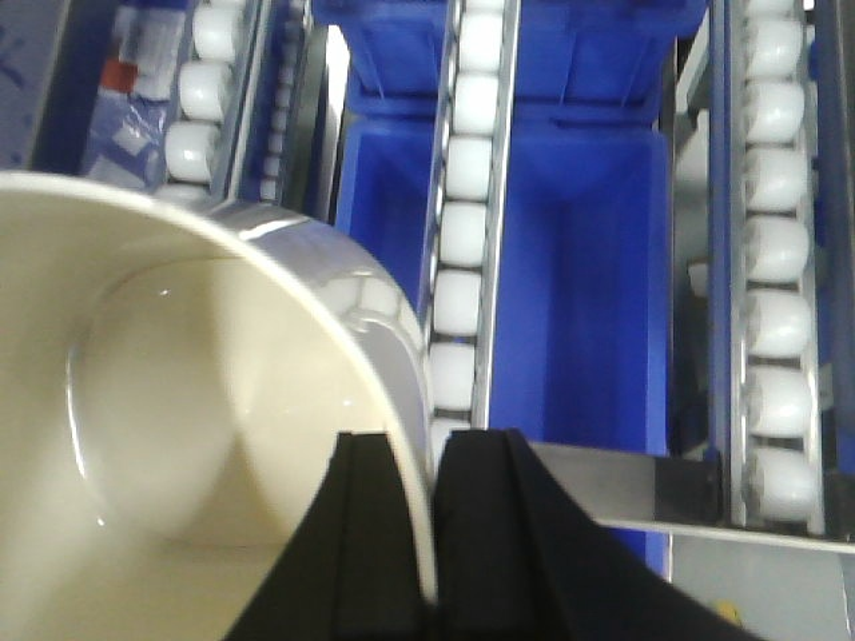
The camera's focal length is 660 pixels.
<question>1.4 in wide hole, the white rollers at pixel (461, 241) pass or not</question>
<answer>Yes.</answer>
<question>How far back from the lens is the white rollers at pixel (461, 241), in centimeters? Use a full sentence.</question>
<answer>The z-distance from the camera to the white rollers at pixel (461, 241) is 33.6 cm.</answer>
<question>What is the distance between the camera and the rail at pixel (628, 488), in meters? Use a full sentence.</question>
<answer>Measured from the camera, the rail at pixel (628, 488) is 0.332 m away.</answer>
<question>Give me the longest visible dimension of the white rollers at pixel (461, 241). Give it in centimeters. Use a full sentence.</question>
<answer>The span of the white rollers at pixel (461, 241) along its longest direction is 3.2 cm.</answer>
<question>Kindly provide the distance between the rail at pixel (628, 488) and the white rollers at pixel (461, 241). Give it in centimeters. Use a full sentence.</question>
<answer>The vector from the rail at pixel (628, 488) to the white rollers at pixel (461, 241) has a length of 14.9 cm.</answer>
